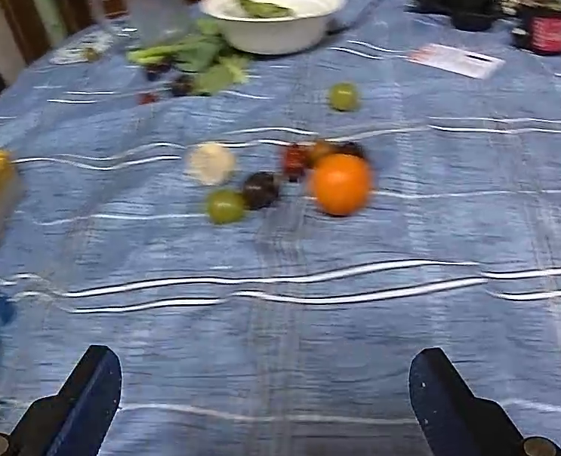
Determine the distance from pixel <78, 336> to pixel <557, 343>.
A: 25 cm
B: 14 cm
A: 25 cm
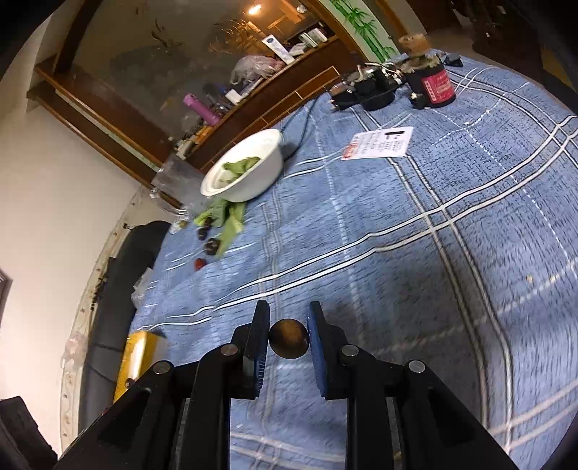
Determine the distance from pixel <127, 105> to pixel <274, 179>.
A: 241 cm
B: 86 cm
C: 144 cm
C: 144 cm
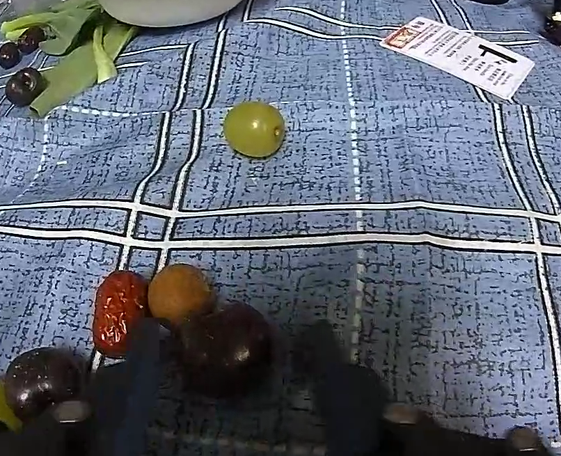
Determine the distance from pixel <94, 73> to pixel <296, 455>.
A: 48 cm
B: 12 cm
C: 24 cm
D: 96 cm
C: 24 cm
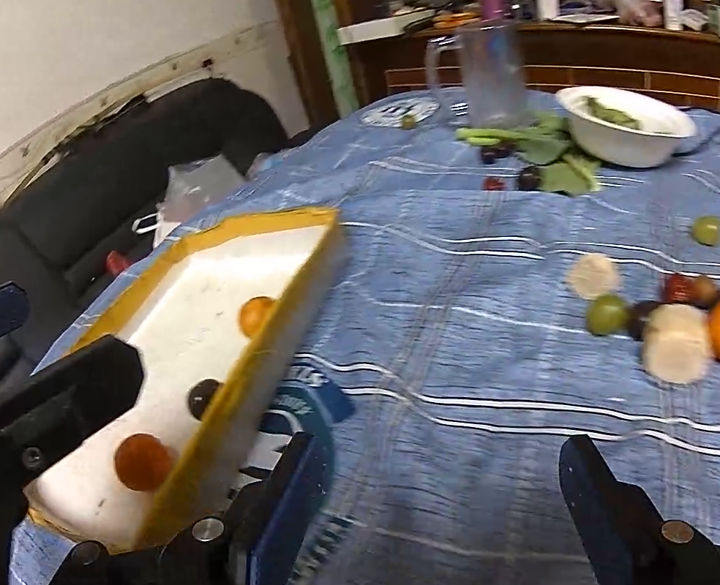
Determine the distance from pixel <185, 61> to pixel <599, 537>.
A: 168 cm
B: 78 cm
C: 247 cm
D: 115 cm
A: 168 cm
